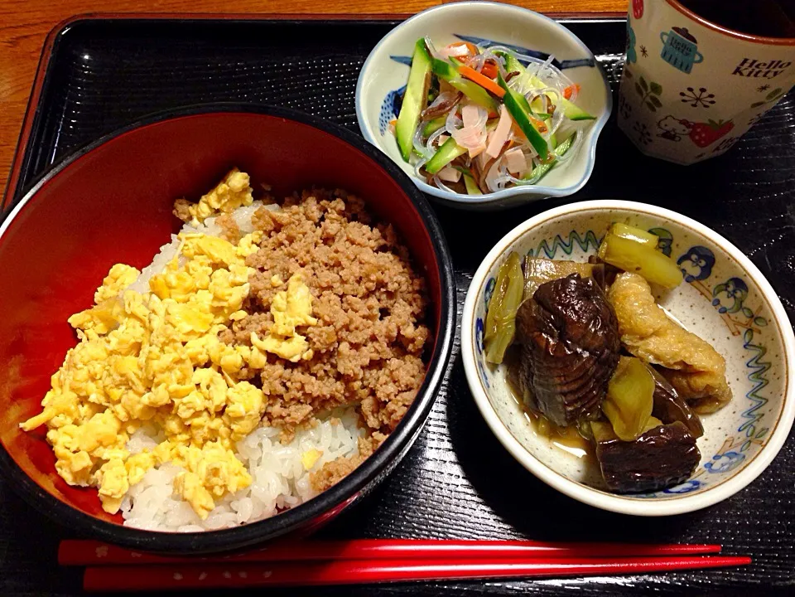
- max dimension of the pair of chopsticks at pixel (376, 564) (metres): 0.22
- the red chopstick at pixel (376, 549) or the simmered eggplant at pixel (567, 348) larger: red chopstick
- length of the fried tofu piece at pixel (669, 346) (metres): 0.06
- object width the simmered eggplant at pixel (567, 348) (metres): 0.03
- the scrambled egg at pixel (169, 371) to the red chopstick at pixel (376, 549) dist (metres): 0.09
